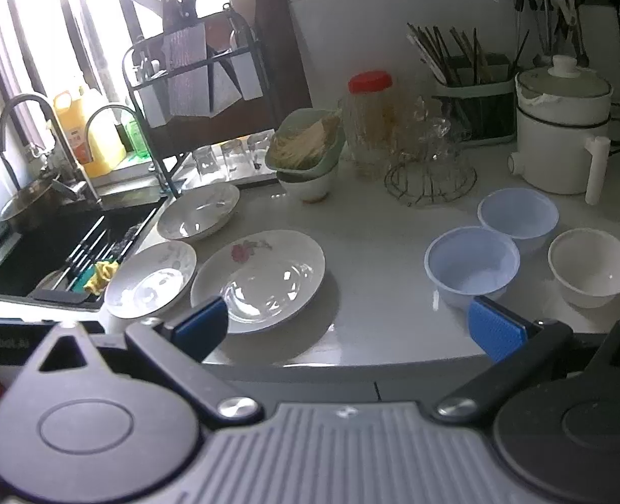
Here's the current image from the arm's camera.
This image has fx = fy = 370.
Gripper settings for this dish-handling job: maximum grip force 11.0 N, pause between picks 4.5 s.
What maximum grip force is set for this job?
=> The maximum grip force is set to 11.0 N.
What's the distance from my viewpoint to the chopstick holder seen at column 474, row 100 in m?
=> 0.624
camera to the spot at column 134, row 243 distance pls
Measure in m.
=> 0.791
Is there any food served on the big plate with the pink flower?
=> No, that plate is empty.
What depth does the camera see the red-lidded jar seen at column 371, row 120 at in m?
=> 0.670
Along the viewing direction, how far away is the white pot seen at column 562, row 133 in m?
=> 0.434
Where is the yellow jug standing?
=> By the window, behind the sink.
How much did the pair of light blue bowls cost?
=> The photo can't tell me what the bowls cost.
